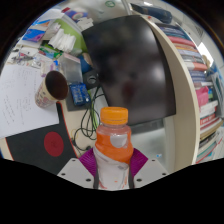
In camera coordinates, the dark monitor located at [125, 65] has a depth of 33 cm.
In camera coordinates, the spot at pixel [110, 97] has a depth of 39 cm.
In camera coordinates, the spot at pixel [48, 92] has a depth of 15 cm.
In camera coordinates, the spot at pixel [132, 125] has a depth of 42 cm.
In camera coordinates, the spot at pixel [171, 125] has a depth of 42 cm.
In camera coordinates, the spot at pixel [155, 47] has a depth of 26 cm.
